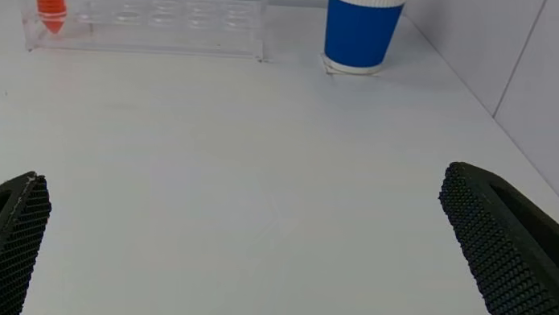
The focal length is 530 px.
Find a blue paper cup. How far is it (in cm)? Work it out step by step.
Location: (367, 0)
Edge pixels: (327, 13), (398, 19)
Size in the image = sqrt((398 - 327)^2 + (19 - 13)^2) = 71 px
True size ≈ 6.3 cm
Distance = focal length * true size / size in the image = 530 * 6.3 / 71 = 47.0 cm
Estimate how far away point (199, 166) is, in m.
0.374
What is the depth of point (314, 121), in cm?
43.3
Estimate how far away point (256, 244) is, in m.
0.314
